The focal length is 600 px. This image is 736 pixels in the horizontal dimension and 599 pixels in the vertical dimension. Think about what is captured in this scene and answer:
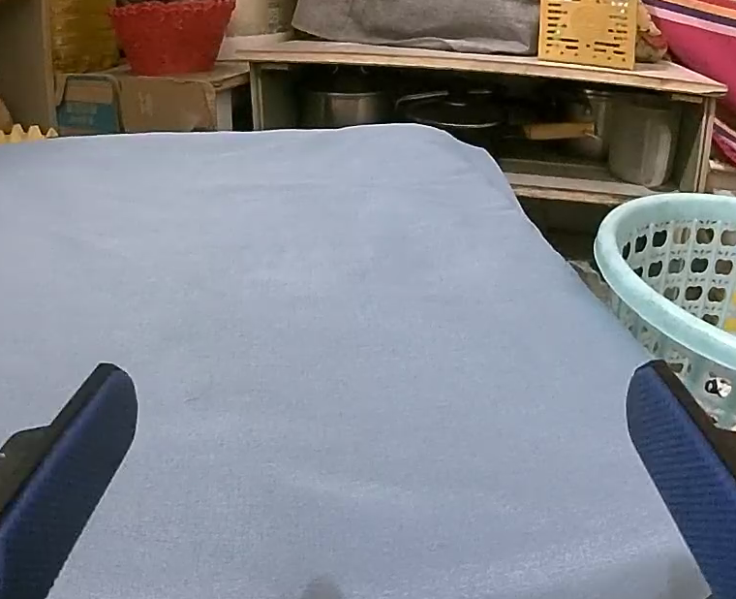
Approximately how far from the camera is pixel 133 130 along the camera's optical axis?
90.5cm

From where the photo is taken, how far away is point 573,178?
3.098ft

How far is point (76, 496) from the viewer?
8.5 cm

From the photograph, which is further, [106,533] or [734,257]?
[734,257]

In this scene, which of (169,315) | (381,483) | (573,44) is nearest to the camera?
(381,483)

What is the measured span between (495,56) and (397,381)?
78.5 cm

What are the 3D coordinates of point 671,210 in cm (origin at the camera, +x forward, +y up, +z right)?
(40.1, 5.9, 22.5)

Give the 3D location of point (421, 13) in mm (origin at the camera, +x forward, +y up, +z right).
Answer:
(918, 476, 91)

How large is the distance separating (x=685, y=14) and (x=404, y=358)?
1.110m

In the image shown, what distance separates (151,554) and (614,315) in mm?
249

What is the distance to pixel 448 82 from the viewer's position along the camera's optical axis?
101.5cm

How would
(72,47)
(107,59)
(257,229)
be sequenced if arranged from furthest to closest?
(107,59) → (72,47) → (257,229)

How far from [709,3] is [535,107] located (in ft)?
1.508

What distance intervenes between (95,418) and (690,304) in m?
0.459

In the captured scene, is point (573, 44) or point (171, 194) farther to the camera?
point (573, 44)

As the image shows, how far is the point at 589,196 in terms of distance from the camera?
2.974 feet

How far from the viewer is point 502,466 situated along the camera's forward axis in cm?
21.0

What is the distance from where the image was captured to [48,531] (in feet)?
0.248

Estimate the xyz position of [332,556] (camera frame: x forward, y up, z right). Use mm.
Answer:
(176, -81, -11)

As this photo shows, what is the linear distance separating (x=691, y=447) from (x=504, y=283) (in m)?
0.251

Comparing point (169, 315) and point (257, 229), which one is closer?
point (169, 315)

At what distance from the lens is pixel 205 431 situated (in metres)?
0.227

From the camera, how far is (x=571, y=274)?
13.41 inches
